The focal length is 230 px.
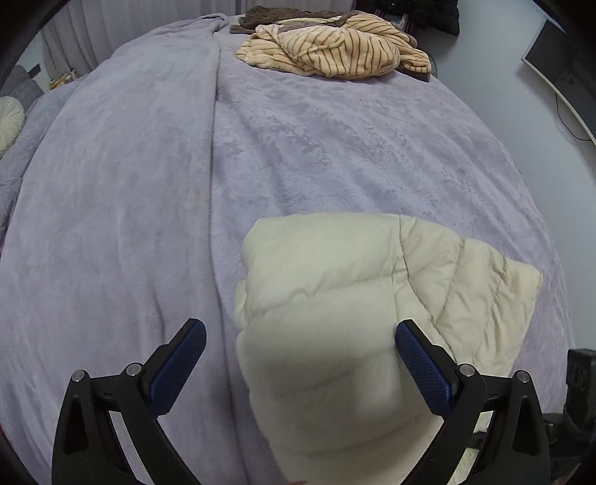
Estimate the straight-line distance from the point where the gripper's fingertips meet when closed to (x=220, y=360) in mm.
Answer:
125

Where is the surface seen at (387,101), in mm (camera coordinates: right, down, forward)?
(189, -330, 389)

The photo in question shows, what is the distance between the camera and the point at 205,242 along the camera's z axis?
0.24m

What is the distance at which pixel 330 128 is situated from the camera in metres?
0.33

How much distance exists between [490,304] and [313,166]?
261 millimetres

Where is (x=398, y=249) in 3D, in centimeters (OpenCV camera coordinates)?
(5.8, -0.3, 12.7)

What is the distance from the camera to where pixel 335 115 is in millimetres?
341

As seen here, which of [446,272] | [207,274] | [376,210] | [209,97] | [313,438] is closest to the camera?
[313,438]

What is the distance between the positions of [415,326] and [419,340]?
11 mm

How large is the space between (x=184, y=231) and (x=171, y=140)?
0.16m

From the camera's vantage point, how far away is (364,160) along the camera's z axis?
0.31 metres

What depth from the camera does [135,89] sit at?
317mm

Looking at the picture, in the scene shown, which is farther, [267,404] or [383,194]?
[383,194]

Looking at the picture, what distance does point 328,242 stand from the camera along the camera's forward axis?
0.12 meters

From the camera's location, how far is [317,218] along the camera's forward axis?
0.14 meters

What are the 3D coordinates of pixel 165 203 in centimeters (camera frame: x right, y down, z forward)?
(-16.9, -6.4, 24.8)

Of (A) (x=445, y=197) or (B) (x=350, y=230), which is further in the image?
(A) (x=445, y=197)

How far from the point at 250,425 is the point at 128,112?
1.789ft

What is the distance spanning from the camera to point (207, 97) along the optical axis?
31.9cm

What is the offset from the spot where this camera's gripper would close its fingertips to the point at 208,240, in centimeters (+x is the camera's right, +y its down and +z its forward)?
(-10.1, -5.1, 11.1)

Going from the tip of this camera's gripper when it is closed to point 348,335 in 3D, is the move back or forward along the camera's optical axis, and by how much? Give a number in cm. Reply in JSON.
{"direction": "back", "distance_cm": 2.6}

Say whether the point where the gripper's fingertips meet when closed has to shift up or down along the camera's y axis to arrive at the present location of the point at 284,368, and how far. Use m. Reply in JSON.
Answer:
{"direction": "down", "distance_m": 0.021}

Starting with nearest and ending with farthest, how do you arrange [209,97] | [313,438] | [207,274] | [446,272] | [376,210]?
[313,438] < [446,272] < [207,274] < [376,210] < [209,97]

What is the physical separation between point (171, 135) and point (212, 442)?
40.6 centimetres

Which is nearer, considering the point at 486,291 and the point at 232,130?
the point at 486,291

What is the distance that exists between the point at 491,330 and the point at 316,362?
0.12 meters

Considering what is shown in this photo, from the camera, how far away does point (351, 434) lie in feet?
0.29
